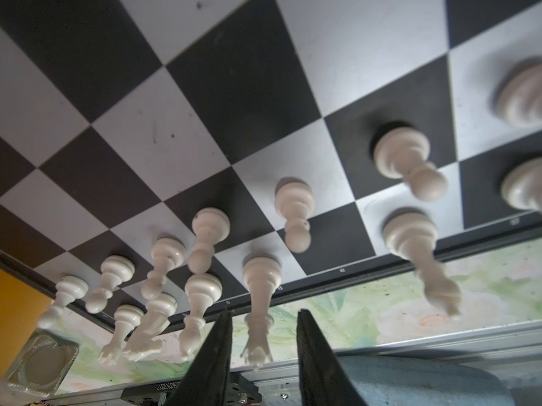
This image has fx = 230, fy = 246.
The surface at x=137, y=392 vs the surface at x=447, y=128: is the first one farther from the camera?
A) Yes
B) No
A
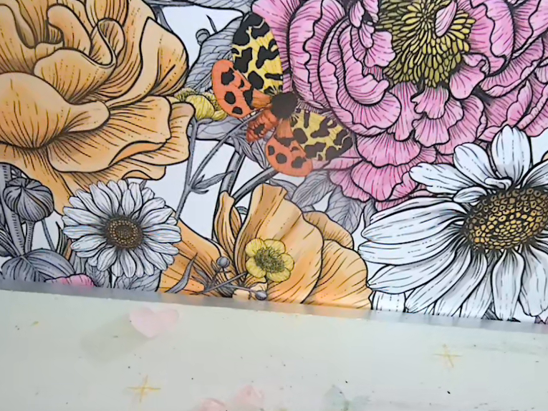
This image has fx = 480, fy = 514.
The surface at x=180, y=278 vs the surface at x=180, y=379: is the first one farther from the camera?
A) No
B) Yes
B
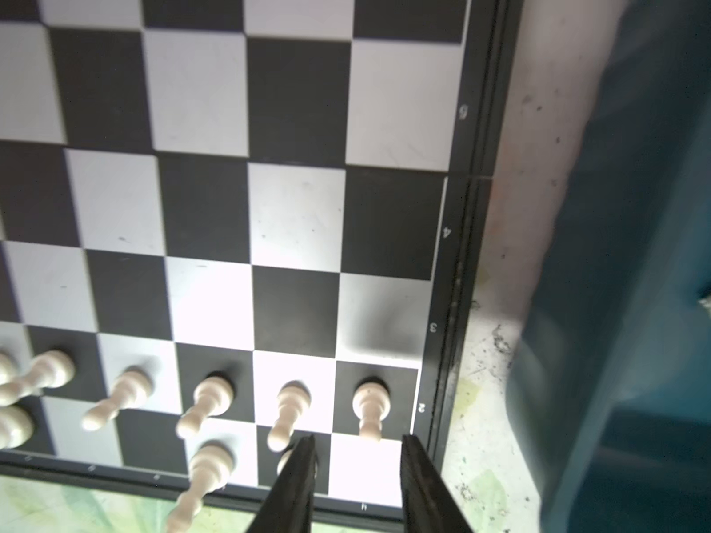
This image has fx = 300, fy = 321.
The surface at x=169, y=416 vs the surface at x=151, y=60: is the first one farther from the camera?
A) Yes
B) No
A
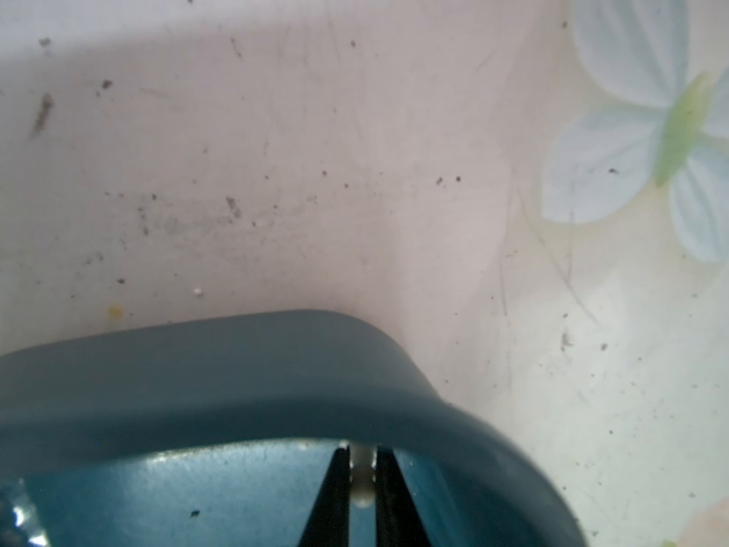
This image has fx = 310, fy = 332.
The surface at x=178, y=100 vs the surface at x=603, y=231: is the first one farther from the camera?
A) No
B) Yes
A
